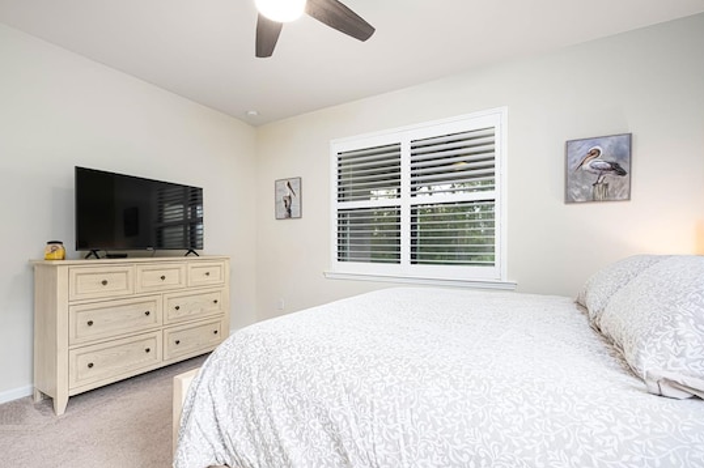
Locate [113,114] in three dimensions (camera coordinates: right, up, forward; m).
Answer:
(-2.03, 1.01, 2.77)

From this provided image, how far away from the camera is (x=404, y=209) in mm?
3251

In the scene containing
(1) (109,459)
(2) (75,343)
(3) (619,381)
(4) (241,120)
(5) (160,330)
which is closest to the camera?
(3) (619,381)

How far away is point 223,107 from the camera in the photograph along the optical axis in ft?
11.7

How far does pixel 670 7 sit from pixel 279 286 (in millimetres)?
3868

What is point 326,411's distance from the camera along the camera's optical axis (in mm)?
863

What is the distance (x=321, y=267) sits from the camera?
3650 mm

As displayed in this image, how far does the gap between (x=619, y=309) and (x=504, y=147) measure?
1981 millimetres

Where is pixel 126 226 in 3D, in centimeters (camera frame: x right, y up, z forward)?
(-178, 5, 254)

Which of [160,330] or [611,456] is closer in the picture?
[611,456]

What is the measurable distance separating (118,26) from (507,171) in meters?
3.04

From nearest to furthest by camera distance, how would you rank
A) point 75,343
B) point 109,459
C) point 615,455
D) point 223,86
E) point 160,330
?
point 615,455 → point 109,459 → point 75,343 → point 160,330 → point 223,86

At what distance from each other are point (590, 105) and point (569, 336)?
2.11 meters

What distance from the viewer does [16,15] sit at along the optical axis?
2114 mm

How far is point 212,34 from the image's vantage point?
235 centimetres

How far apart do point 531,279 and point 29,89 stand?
13.1ft

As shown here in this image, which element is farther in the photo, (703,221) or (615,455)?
(703,221)

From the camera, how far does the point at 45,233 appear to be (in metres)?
2.34

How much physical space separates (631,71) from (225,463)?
3.30 metres

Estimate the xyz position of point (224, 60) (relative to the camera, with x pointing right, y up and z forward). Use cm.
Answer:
(-103, 138, 268)

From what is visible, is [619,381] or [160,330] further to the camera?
[160,330]

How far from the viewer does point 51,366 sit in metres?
2.01

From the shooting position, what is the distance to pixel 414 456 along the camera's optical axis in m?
0.74
